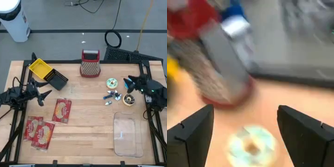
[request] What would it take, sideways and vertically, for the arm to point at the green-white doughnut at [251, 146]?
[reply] Shift it 2.2 cm to the right and 11.6 cm down.
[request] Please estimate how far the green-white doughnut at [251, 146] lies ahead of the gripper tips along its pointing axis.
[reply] Roughly 8.9 cm ahead of the tips.
